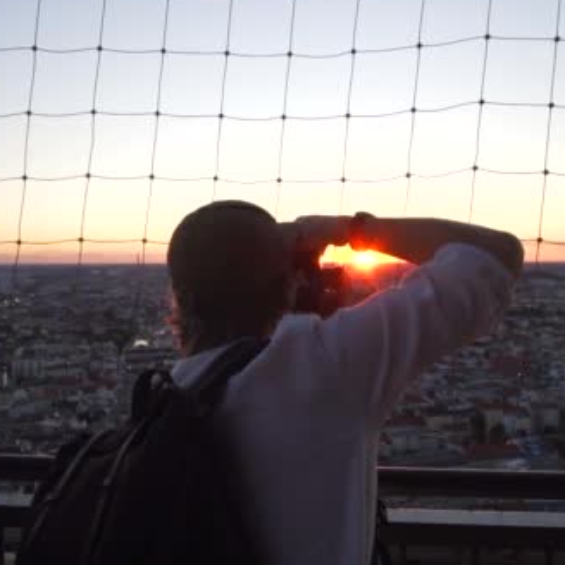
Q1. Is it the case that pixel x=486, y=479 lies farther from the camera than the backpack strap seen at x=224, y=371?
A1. yes

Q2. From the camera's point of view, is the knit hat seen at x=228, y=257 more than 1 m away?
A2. yes

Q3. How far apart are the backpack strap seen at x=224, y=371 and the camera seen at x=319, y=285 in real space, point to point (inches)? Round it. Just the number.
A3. 13

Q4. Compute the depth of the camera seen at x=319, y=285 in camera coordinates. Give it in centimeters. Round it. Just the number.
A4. 267

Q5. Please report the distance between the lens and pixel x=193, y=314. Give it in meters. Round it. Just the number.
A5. 2.53

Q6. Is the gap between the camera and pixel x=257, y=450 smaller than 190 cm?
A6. no

